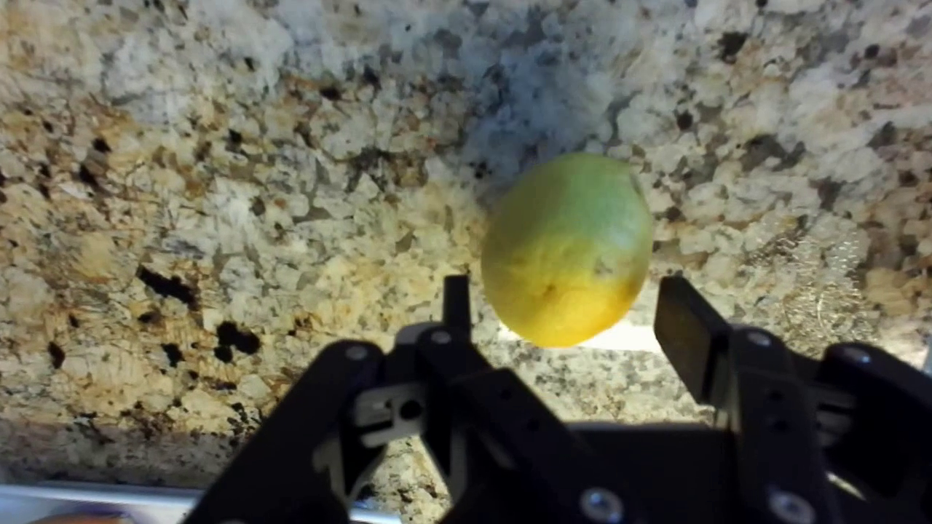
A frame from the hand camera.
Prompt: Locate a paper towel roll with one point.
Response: I'd need a view that shows the paper towel roll, and this one doesn't.

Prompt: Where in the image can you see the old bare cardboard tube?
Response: I don't see the old bare cardboard tube anywhere in the frame.

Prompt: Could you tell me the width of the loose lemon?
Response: 5.4 centimetres

